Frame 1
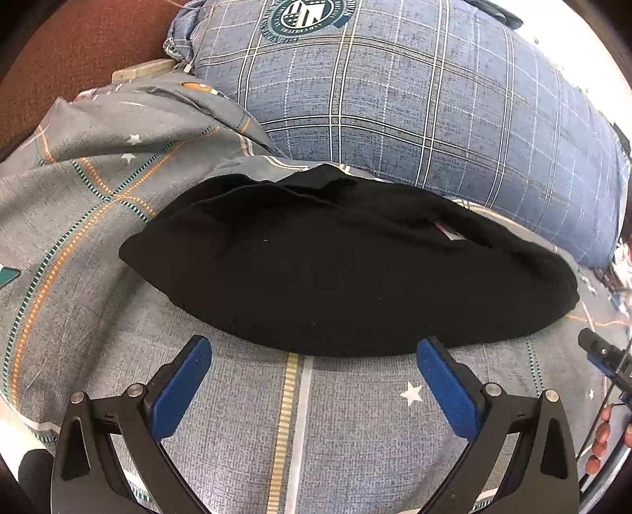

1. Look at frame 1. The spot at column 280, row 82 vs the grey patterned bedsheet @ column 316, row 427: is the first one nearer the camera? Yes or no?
no
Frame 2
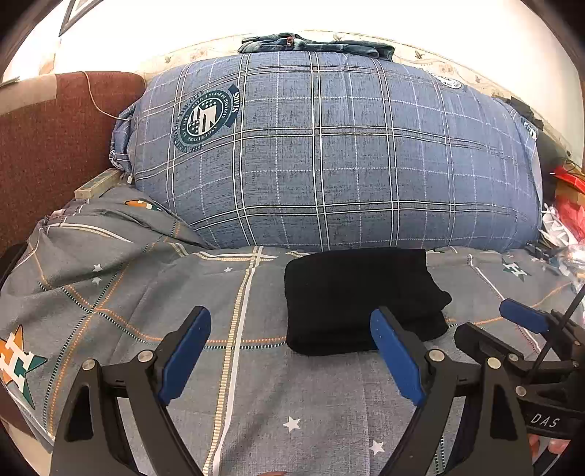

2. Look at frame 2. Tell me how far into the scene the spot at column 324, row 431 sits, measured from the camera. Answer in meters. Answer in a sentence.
The distance from the camera to the spot at column 324, row 431 comes out to 0.158 metres.
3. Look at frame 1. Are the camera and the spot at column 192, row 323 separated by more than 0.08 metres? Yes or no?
yes
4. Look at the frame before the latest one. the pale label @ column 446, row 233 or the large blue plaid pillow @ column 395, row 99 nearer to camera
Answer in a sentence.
Comparing the pale label @ column 446, row 233 and the large blue plaid pillow @ column 395, row 99, the smaller distance from the camera belongs to the pale label.
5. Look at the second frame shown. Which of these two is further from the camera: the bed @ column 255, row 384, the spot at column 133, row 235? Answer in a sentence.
Between the bed @ column 255, row 384 and the spot at column 133, row 235, the object deeper in the scene is the spot at column 133, row 235.
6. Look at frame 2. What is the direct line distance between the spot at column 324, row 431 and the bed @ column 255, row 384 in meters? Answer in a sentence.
The straight-line distance between the spot at column 324, row 431 and the bed @ column 255, row 384 is 0.090 metres.
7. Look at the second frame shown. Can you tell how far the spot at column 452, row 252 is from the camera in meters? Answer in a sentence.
The distance from the camera to the spot at column 452, row 252 comes out to 0.406 metres.
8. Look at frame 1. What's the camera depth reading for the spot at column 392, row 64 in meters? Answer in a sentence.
The distance from the camera to the spot at column 392, row 64 comes out to 0.276 metres.
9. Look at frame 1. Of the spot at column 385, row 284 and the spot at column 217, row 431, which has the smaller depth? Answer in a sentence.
When the spot at column 385, row 284 and the spot at column 217, row 431 are compared by distance to the camera, the closer is the spot at column 217, row 431.
